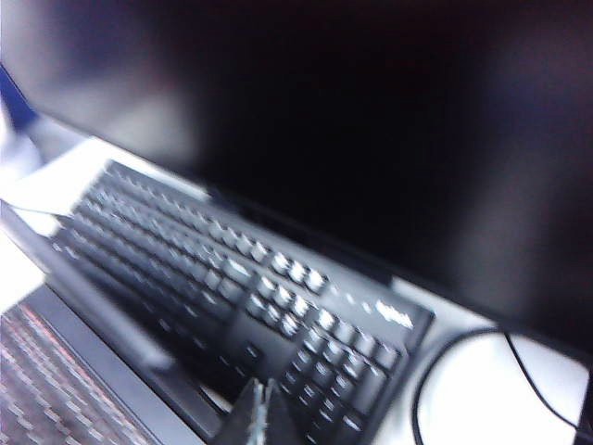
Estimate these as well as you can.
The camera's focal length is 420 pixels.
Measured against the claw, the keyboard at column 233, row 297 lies left.
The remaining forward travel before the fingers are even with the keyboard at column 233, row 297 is 24 centimetres.
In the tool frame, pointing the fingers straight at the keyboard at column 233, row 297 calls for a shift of 6 centimetres to the left and 19 centimetres down.
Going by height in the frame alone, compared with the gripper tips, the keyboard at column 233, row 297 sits higher.
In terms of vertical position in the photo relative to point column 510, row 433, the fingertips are further up.
